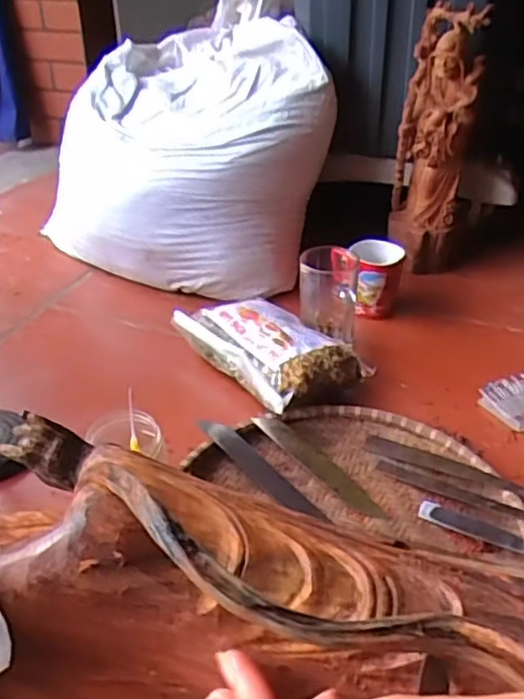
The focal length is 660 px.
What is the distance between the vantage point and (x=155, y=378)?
90.4cm

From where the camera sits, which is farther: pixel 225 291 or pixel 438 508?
pixel 225 291

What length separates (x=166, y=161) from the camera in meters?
1.001

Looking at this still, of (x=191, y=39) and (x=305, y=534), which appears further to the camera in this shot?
(x=191, y=39)

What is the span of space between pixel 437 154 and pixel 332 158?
0.693 feet

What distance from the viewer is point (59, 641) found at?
0.248 meters

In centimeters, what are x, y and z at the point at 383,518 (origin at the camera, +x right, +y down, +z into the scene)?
(11.7, 16.3, 64.2)

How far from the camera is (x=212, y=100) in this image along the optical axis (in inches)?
40.63

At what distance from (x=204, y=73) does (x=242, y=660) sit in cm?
99.7

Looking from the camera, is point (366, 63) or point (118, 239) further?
point (366, 63)

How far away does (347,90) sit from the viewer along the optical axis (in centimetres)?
115.3

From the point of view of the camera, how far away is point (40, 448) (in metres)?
0.352

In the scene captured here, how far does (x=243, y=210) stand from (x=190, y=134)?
6.05 inches

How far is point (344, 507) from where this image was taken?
0.653 meters

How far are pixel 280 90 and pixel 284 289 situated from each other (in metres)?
0.298

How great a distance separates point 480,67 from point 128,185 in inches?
20.95

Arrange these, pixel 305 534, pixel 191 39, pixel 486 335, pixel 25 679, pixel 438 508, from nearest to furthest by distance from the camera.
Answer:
pixel 25 679, pixel 305 534, pixel 438 508, pixel 486 335, pixel 191 39

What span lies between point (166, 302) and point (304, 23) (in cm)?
51.4

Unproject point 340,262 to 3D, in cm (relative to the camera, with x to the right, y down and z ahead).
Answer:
(10.5, -11.6, 88.9)

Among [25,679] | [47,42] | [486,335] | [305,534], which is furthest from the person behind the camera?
[47,42]

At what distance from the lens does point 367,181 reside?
1134 millimetres

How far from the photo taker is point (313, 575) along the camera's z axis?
0.275 m

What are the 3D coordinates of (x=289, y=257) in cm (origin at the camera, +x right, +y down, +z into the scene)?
(4.1, -13.7, 99.2)
